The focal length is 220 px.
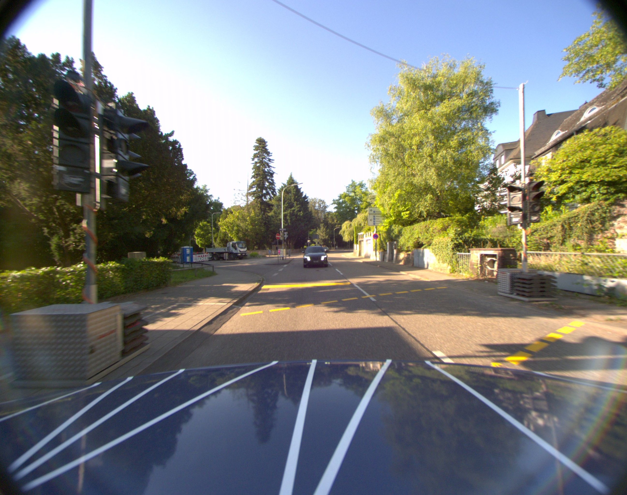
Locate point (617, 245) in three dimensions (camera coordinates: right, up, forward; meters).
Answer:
(13.44, 0.19, 9.78)

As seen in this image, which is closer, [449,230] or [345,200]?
[449,230]

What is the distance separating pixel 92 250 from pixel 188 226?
6947 millimetres

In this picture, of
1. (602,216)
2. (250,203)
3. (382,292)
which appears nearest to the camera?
(382,292)

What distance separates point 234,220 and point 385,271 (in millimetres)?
38104

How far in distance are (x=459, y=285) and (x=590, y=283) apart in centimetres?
349

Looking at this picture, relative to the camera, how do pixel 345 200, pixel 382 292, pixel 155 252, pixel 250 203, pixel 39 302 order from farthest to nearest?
pixel 345 200, pixel 250 203, pixel 155 252, pixel 382 292, pixel 39 302

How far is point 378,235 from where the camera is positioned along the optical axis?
73.5 feet

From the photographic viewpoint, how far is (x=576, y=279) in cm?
644

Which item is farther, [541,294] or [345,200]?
[345,200]

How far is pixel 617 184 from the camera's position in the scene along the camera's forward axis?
9.48 metres

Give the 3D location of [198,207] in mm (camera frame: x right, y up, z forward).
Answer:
(-7035, 2544, 13356)

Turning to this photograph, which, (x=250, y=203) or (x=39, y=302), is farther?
(x=250, y=203)

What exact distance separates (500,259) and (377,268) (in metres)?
8.18

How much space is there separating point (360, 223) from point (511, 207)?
28851mm

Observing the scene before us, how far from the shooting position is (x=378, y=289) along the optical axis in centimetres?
851

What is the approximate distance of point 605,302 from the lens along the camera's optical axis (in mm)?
5771

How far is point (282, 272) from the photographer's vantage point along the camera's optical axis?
49.0 ft

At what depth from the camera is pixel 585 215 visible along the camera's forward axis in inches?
400

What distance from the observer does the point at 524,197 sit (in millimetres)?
6161

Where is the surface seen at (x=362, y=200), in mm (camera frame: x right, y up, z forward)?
(12426, 12867, 57081)

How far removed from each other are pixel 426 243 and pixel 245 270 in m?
13.1

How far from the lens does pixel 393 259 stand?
20.3 meters
